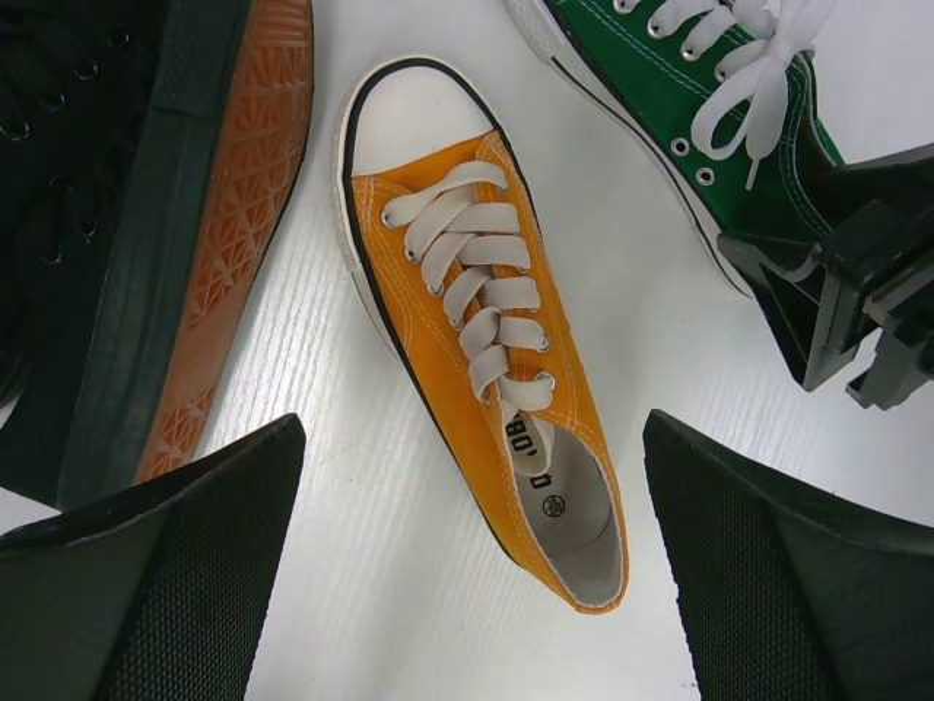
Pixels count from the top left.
### How far is the orange shoe located at x=467, y=294 from the end effector fingertips?
8.8 centimetres

### Is the black shoe located at x=175, y=221 still farther away than 4 centimetres along the line the tool tip is pointing? (yes/no)
Yes

### So if I just push forward from here, do I pass within 5.1 centimetres of the black shoe located at x=175, y=221? (yes/no)
No

